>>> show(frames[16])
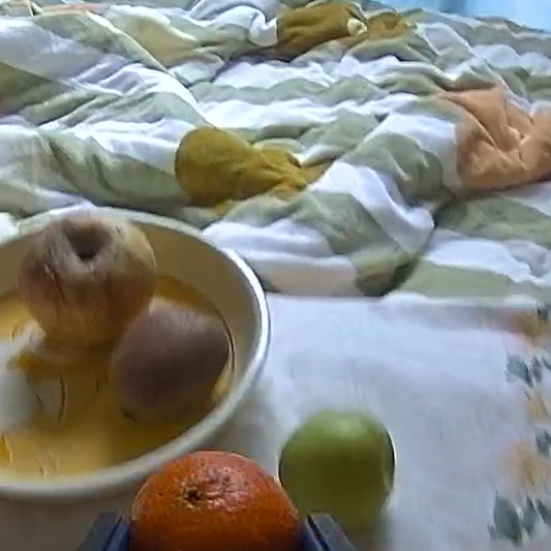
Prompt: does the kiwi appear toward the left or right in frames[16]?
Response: Left.

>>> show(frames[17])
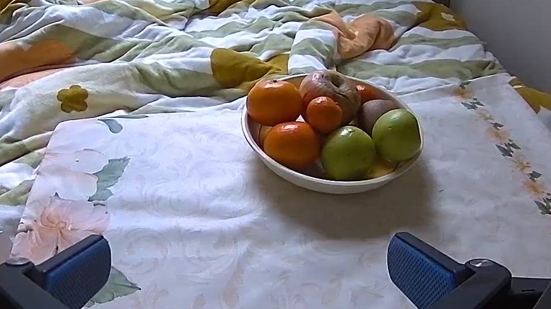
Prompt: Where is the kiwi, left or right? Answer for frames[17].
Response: Right.

